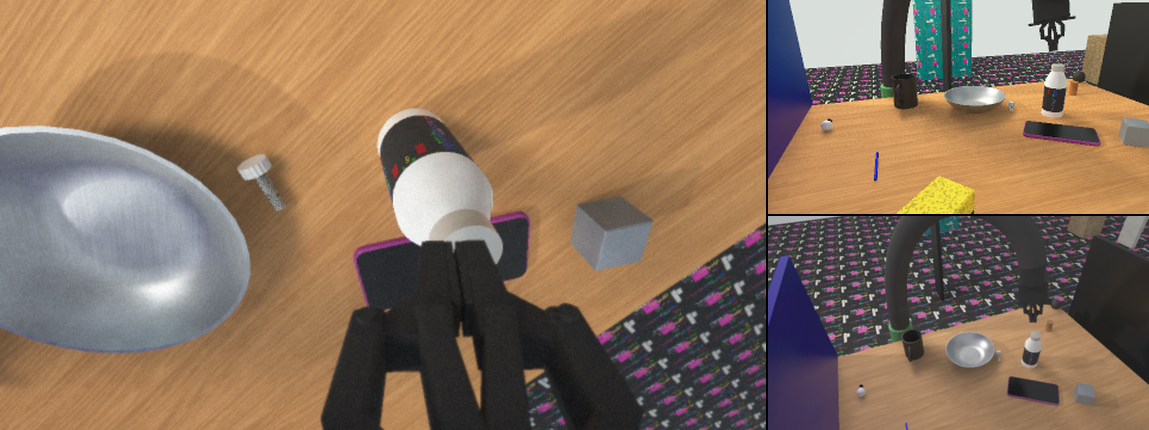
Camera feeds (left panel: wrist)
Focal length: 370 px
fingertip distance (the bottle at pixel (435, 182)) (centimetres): 6.0
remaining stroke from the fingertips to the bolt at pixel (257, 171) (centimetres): 12.0
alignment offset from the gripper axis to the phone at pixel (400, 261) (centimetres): 2.5 left; 11.4 down
